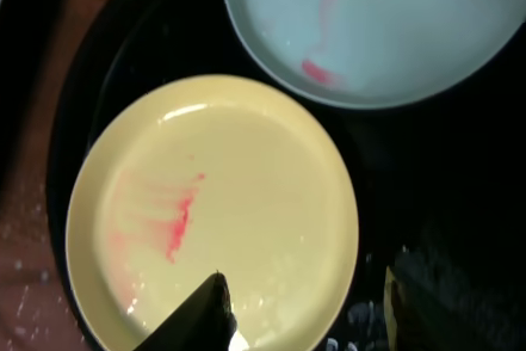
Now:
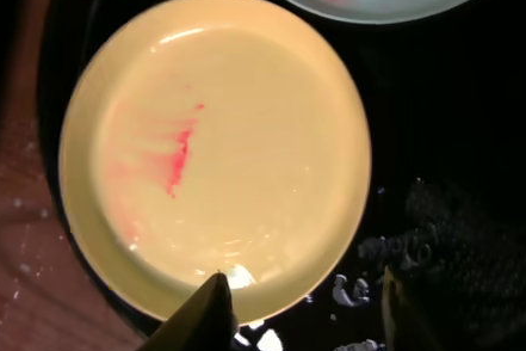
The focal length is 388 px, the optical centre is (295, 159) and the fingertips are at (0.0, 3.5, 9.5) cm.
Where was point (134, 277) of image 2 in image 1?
[130, 341]
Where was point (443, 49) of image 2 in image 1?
[426, 130]
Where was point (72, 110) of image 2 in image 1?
[81, 177]
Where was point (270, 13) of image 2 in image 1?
[267, 94]
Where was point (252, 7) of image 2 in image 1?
[250, 88]
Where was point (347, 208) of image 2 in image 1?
[338, 274]
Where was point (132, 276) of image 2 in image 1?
[129, 340]
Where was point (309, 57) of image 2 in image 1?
[302, 134]
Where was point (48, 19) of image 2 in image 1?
[64, 92]
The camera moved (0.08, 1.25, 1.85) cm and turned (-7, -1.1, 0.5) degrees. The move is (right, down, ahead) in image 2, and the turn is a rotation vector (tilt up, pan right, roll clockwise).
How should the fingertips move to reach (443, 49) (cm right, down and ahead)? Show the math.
Match in image 1: (426, 130)
Lens distortion: small
Without the rotation = (426, 130) rotated by (7, 1.1, -0.5) degrees = (436, 80)
Shift in y = 80 - 49 = 31 px
Pixels from centre = 80 - 159 = -79 px
Depth = (focal length * move down - pixels from centre * move ahead) / shift = (388 * 1.25 - (-79) * 1.85) / 31 = (485 - (-146.15)) / 31 = 631.15 / 31 = 20.4 cm
Right of the camera = (x - centre x) * depth / focal length = (443 - 295) * 20.4 / 388 = 7.8 cm
Down from the camera = (y - centre y) * depth / focal length = (49 - 159) * 20.4 / 388 = -5.8 cm
Offset = (right, down, depth) - fingertips = (7.8, -5.8, 20.4) - (0.0, 3.5, 9.5) = (7.8, -9.3, 10.9) cm
Between the fingers? no
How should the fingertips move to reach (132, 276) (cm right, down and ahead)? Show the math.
Match in image 1: (129, 340)
Lens distortion: small, but the parallax is too slight for a reliable depth
Depth ~ 22.8 cm
Right of the camera = (x - centre x) * depth / focal length = (132 - 295) * 22.8 / 388 = -9.6 cm
Down from the camera = (y - centre y) * depth / focal length = (276 - 159) * 22.8 / 388 = 6.9 cm
Offset = (right, down, depth) - fingertips = (-9.6, 6.9, 22.8) - (0.0, 3.5, 9.5) = (-9.6, 3.4, 13.3) cm
Between the fingers? no
